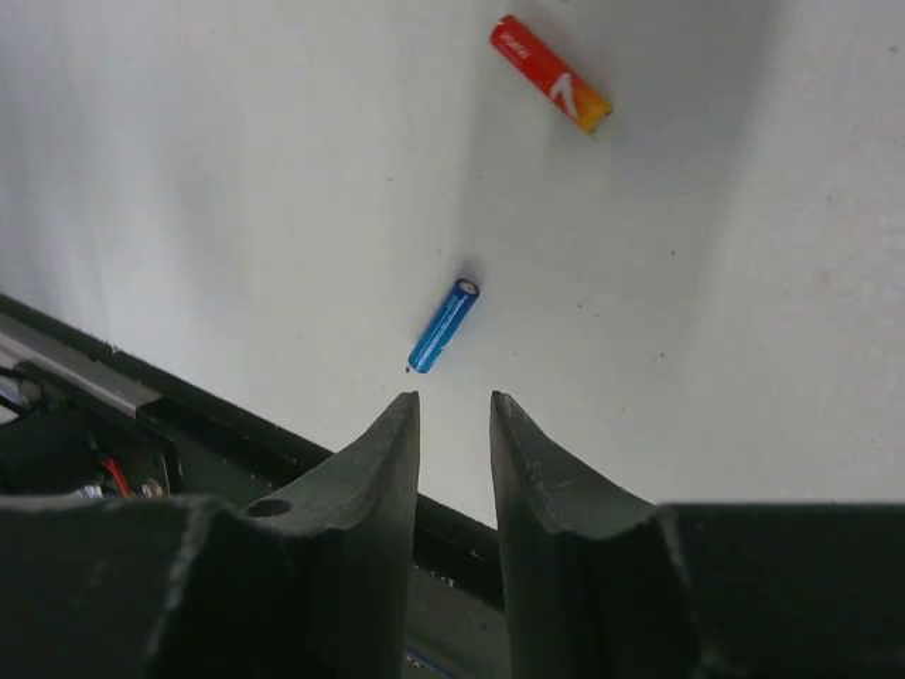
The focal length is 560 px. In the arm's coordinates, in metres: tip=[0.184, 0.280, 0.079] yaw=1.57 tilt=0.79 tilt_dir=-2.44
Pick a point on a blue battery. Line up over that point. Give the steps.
Blue battery: pixel (447, 318)
Where the gripper would land: (549, 345)
Gap right in the picture ≈ -0.038 m
Gap up in the picture ≈ 0.007 m
Picture right, in the arm's axes = (cos(yaw), sin(yaw)) = (cos(1.57), sin(1.57)) = (0.001, 1.000)
Picture up, in the arm's axes = (-sin(yaw), cos(yaw)) = (-1.000, 0.001)
Move = gap right · picture right + gap up · picture up = -0.038 · (0.001, 1.000) + 0.007 · (-1.000, 0.001) = (-0.007, -0.038) m
New position = tip + move = (0.184, 0.280) + (-0.007, -0.038) = (0.177, 0.242) m
Distance to move = √((-0.007)² + (-0.038)²) = 0.039 m
Lined up before the move (within 0.02 m)? 0.039 ≥ 0.02, so no
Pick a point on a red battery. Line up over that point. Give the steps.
Red battery: pixel (519, 45)
Where the gripper would land: (549, 345)
Gap right in the picture ≈ -0.008 m
Gap up in the picture ≈ 0.096 m
Picture right, in the arm's axes = (cos(yaw), sin(yaw)) = (cos(1.57), sin(1.57)) = (0.001, 1.000)
Picture up, in the arm's axes = (-sin(yaw), cos(yaw)) = (-1.000, 0.001)
Move = gap right · picture right + gap up · picture up = -0.008 · (0.001, 1.000) + 0.096 · (-1.000, 0.001) = (-0.096, -0.008) m
New position = tip + move = (0.184, 0.280) + (-0.096, -0.008) = (0.088, 0.272) m
Distance to move = √((-0.096)² + (-0.008)²) = 0.096 m
Lined up before the move (within 0.02 m)? 0.096 ≥ 0.02, so no
